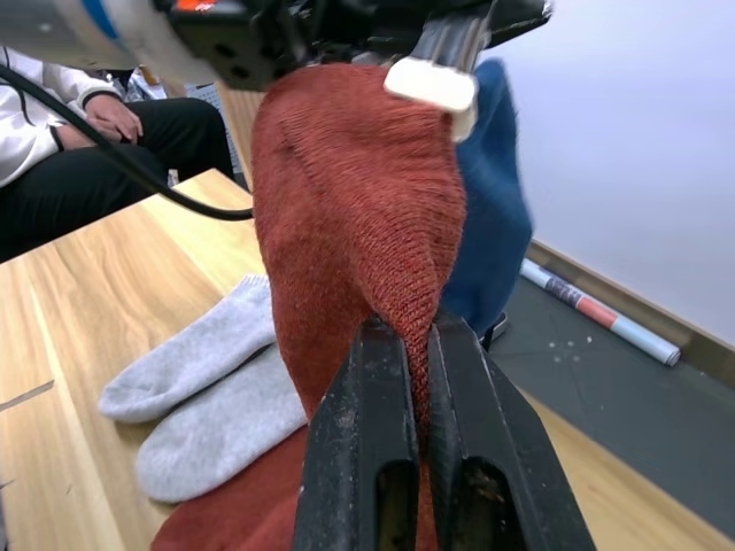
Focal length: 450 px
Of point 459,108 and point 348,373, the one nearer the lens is point 348,373.
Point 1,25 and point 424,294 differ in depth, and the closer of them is point 424,294.
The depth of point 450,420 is 64 mm.
